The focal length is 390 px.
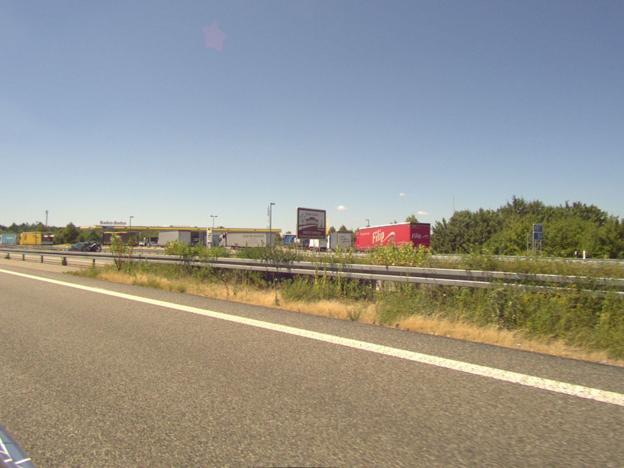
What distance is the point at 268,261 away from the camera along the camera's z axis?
10590 millimetres

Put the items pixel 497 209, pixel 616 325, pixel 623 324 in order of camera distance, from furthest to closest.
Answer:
pixel 497 209 → pixel 623 324 → pixel 616 325

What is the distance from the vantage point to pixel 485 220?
157ft

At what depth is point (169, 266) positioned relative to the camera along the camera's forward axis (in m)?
13.9

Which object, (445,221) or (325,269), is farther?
(445,221)

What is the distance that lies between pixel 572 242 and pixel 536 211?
9.37 metres

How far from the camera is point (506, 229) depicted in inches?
1680

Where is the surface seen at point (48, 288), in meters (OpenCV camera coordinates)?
(-7.98, 1.59, 11.55)

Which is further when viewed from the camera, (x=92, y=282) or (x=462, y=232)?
(x=462, y=232)

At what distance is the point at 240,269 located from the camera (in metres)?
11.4

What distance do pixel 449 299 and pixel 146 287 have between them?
858 cm

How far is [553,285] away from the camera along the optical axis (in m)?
6.36

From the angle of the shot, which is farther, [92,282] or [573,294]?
[92,282]

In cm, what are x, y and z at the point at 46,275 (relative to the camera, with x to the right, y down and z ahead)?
(-1070, 164, 1537)

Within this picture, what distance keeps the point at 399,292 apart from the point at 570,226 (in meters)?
41.7

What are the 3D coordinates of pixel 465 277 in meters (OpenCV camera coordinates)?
(2.88, 0.80, 7.41)

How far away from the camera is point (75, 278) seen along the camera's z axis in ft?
46.7

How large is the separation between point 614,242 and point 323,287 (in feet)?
129

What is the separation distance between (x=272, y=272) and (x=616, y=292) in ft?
24.1

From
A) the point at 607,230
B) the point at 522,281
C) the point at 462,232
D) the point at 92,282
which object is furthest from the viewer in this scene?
the point at 462,232

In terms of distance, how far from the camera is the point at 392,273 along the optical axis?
27.1ft

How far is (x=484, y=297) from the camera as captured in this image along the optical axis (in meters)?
6.99

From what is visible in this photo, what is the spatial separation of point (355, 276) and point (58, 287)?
910 centimetres
